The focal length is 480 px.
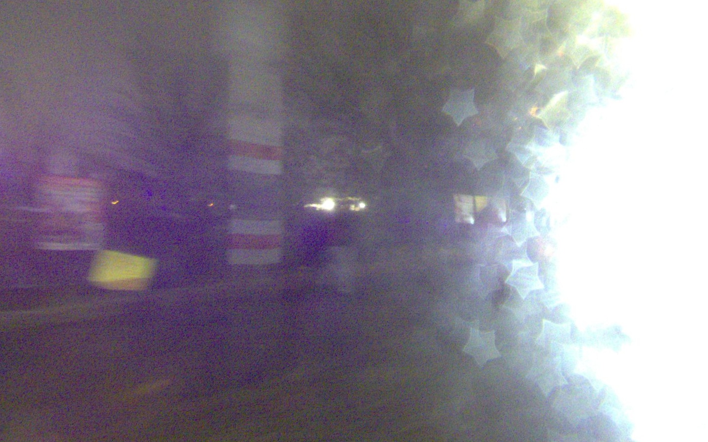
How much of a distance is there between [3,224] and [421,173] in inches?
356

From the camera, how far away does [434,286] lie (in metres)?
8.79

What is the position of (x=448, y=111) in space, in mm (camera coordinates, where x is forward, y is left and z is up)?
(13700, -2717, 2998)

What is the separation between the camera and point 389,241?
11851 mm

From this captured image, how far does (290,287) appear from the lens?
8344 millimetres

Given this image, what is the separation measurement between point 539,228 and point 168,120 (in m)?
14.6

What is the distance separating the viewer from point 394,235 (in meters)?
11.9

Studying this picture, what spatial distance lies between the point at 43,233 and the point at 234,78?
647 centimetres

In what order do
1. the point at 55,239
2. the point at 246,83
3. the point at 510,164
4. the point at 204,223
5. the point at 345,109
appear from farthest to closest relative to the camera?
1. the point at 510,164
2. the point at 345,109
3. the point at 204,223
4. the point at 55,239
5. the point at 246,83

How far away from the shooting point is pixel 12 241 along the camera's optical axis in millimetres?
7744

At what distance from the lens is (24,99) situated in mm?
9693

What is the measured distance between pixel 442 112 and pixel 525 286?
5.33 metres

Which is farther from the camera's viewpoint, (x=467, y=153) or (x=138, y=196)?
(x=467, y=153)

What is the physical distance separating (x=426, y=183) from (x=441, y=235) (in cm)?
169

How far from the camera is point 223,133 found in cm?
1064

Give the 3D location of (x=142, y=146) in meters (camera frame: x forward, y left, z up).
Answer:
(8.59, 3.71, 1.26)

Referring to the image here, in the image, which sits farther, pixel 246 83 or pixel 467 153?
pixel 467 153

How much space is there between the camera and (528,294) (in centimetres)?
819

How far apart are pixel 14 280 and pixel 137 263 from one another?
1853mm

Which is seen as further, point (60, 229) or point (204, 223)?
point (204, 223)

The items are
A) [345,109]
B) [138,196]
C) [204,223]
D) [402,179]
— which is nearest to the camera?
[138,196]

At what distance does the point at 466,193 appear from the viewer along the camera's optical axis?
1474 cm

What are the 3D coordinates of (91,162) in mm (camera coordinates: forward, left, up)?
(8485, 4536, 978)
